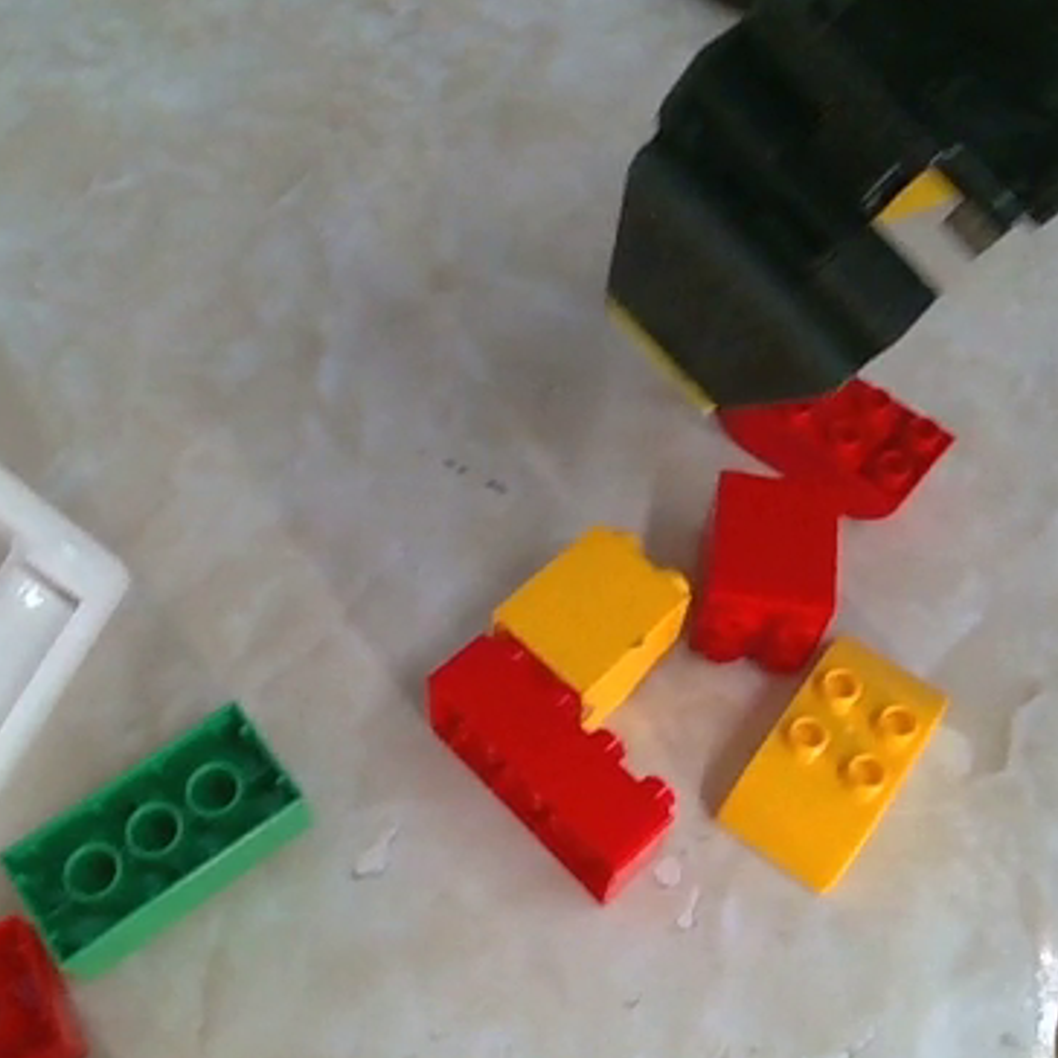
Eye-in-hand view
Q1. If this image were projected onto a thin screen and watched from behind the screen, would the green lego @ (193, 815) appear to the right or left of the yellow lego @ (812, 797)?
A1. Right

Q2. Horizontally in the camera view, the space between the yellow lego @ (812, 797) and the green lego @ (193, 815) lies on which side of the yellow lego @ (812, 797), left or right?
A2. Left

